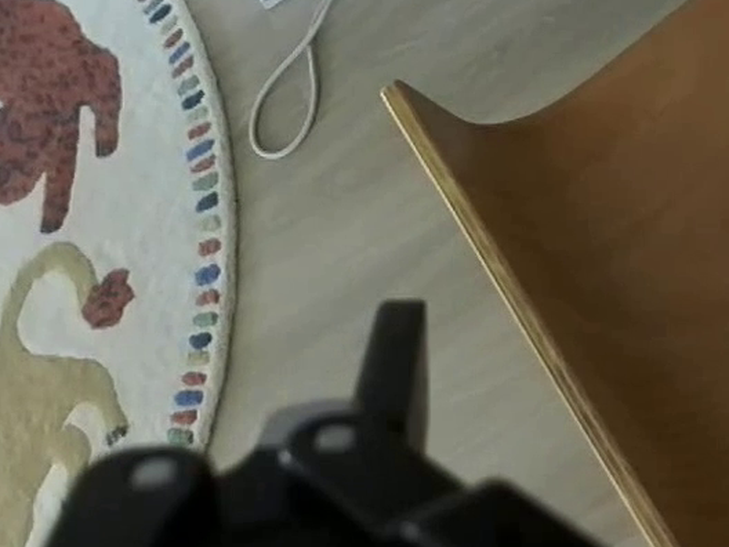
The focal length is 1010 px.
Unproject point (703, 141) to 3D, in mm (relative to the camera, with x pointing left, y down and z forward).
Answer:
(-181, -70, 521)

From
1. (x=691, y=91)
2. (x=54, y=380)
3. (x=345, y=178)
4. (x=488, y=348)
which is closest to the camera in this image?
(x=691, y=91)

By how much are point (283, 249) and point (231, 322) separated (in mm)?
114

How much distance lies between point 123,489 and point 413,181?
112.7 cm

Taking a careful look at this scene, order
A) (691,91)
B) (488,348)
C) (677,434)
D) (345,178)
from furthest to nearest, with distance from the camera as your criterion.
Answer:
1. (345,178)
2. (488,348)
3. (691,91)
4. (677,434)

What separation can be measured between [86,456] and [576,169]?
988 mm

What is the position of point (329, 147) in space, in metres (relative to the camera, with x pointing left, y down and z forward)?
(0.043, -0.163, 1.310)

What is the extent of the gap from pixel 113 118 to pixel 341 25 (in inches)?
14.69

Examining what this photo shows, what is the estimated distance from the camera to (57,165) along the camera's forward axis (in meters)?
1.549

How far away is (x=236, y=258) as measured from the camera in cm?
135.1

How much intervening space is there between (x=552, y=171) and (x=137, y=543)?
0.462 meters

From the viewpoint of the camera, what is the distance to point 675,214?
1.699ft

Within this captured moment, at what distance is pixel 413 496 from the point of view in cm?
10.6

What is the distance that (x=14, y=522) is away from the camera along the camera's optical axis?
139.7 cm

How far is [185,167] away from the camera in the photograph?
4.653 feet

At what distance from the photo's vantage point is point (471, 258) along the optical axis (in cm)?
116.2

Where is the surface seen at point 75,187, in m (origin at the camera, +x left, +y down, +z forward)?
(0.407, -0.125, 1.516)

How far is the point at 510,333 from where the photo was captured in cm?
111.6

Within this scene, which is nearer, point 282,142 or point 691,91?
point 691,91

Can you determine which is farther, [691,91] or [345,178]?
[345,178]

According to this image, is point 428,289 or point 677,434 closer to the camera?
point 677,434

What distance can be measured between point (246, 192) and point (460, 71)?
0.325 metres

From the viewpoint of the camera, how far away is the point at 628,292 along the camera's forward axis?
514 millimetres
